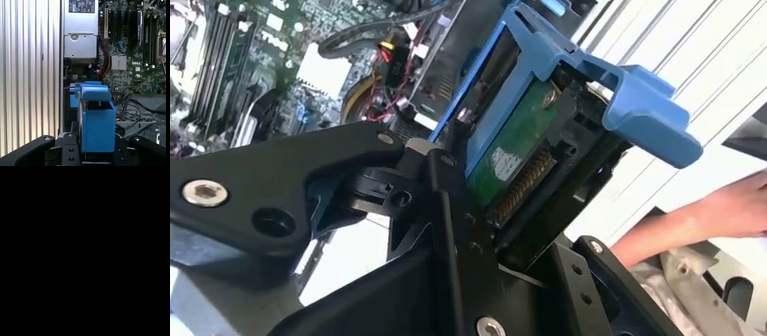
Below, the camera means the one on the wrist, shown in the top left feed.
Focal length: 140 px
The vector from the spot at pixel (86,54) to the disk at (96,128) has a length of 8 inches.
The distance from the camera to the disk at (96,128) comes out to 4 inches.
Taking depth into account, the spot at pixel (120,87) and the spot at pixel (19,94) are 12 inches apart.
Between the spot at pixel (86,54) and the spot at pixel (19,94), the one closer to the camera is the spot at pixel (86,54).
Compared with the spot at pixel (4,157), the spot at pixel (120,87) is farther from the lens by 13 inches.
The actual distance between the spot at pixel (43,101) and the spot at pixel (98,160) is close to 14 inches.
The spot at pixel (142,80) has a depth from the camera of 17 inches.
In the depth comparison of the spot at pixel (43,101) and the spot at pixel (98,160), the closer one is the spot at pixel (98,160).
